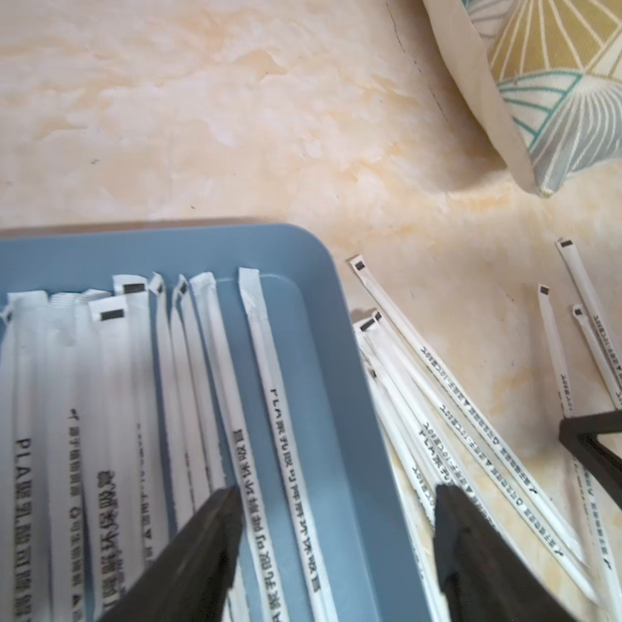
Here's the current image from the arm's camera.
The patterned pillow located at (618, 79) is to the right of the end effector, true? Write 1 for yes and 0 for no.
1
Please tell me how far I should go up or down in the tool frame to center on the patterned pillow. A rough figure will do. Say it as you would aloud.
Up: one hundred seven millimetres
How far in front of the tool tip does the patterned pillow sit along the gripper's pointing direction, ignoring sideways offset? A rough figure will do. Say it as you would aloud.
One hundred sixty-nine millimetres
